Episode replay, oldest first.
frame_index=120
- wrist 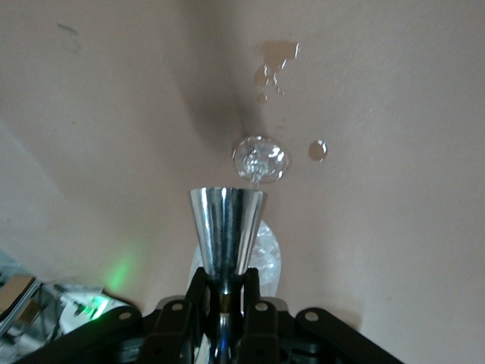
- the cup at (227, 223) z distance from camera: 5.3 in
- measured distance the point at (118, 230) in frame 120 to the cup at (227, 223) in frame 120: 17.8 in
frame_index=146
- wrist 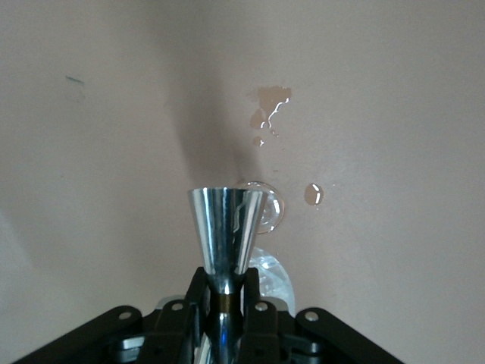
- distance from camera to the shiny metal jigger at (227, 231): 5.2 in
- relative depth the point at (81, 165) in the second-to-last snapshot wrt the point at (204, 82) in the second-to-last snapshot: 4.7 in
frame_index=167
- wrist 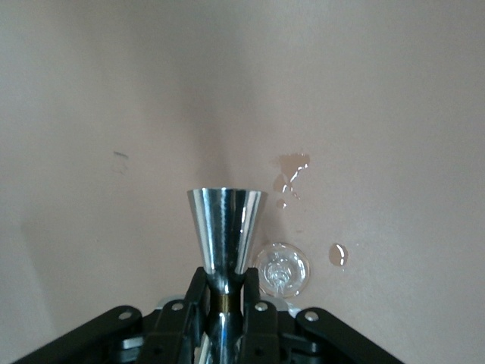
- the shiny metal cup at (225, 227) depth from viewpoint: 5.3 in
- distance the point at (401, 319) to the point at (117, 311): 13.4 in
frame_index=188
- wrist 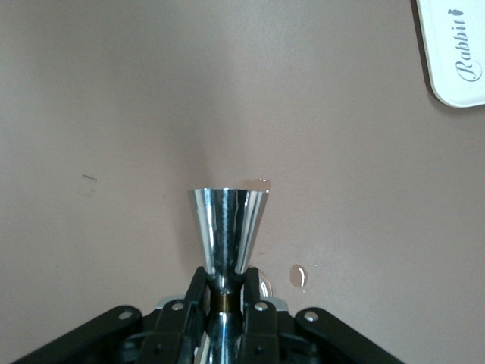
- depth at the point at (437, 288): 13.5 in
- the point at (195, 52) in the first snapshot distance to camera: 11.0 in
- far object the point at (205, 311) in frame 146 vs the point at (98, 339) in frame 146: the point at (205, 311) in frame 146
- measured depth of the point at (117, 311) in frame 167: 4.4 in
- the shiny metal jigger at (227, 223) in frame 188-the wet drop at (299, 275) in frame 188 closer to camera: the shiny metal jigger
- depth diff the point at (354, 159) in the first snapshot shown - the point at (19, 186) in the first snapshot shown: -6.0 in
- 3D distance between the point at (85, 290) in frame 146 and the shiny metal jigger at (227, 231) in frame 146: 15.8 in
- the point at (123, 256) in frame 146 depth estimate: 15.7 in
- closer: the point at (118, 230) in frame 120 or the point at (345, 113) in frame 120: the point at (345, 113) in frame 120
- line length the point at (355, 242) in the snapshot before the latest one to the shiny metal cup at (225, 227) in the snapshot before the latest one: 9.6 in
